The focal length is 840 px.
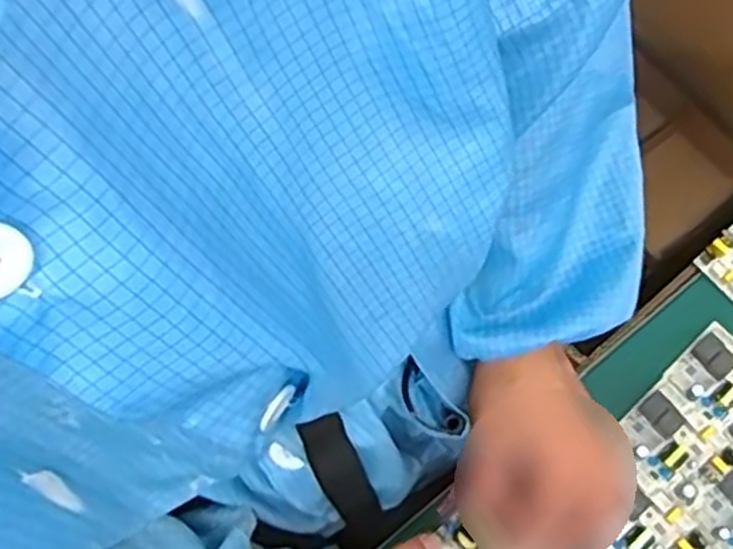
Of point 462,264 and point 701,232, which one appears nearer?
point 462,264

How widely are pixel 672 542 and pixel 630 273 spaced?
9.28 inches

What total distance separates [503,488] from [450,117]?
272 mm

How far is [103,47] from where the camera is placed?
231 millimetres

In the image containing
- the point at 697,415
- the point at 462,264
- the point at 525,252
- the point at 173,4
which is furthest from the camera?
the point at 697,415

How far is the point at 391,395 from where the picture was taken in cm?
46.1

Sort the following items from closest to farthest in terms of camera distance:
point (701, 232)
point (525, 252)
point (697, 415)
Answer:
point (525, 252) → point (697, 415) → point (701, 232)

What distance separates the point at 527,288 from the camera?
18.77 inches

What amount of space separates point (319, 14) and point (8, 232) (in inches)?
4.45

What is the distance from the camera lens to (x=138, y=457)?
0.342 meters

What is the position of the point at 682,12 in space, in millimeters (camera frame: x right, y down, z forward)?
(326, -271, 824)

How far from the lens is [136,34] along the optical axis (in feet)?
0.777

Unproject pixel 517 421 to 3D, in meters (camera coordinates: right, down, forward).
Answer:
(0.090, 0.087, 0.487)

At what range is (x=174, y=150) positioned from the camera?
10.22 inches

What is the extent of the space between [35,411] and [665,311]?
488 mm

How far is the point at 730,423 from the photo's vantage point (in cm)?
59.7

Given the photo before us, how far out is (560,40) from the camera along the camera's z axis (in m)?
0.386

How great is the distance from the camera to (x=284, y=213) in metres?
0.295

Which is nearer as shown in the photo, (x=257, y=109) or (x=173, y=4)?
(x=173, y=4)

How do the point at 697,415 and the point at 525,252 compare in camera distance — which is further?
the point at 697,415

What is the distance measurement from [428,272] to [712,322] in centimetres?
38.1

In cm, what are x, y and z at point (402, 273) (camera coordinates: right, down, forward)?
(1.5, 0.0, 33.4)

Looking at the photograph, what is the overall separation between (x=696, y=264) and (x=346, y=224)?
1.410 feet
